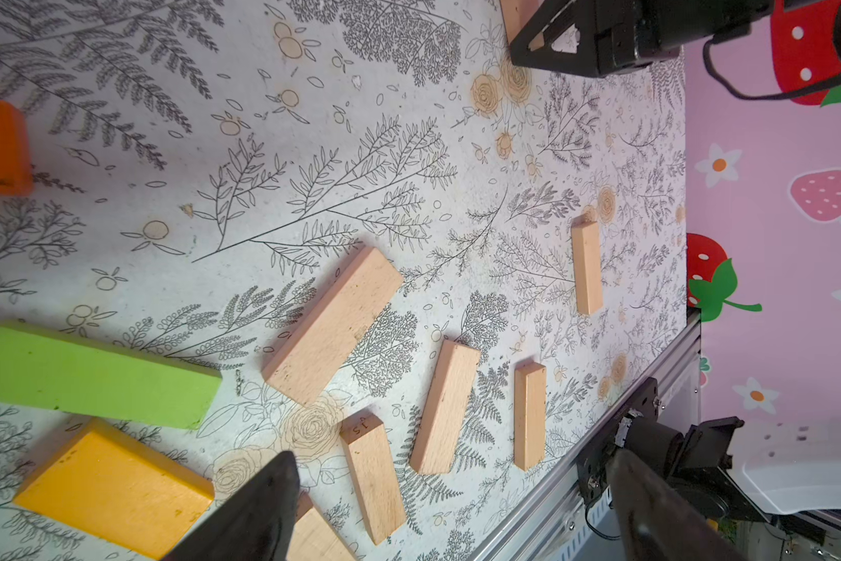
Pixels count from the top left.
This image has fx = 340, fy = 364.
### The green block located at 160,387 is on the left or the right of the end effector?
Left

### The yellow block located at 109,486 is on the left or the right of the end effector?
Left

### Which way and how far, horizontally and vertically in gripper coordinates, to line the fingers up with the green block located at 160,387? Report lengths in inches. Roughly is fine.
5 in left, 1 in down

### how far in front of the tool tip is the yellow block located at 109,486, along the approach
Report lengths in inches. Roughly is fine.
1 in

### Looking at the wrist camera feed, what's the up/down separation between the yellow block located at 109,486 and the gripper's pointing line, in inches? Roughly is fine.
2 in down

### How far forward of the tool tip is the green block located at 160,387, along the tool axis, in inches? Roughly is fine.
2 in

